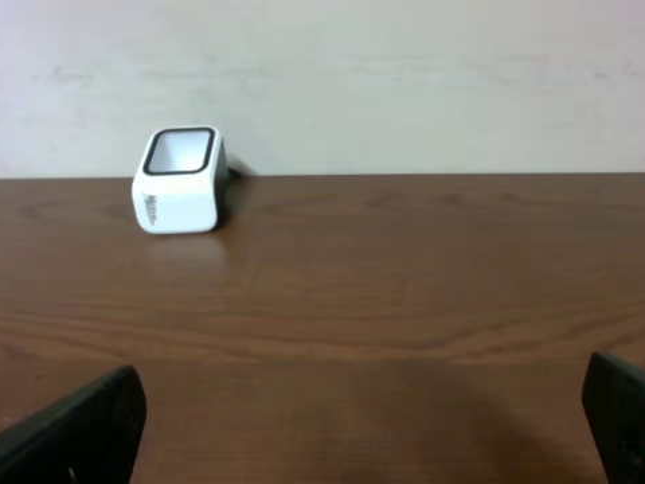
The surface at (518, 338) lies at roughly 32.2 cm from the camera.
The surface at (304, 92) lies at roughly 56.0 cm from the camera.
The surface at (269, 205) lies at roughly 54.3 cm from the camera.
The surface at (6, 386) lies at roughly 32.4 cm from the camera.
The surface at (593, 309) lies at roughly 34.2 cm from the camera.
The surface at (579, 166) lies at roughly 57.0 cm from the camera.
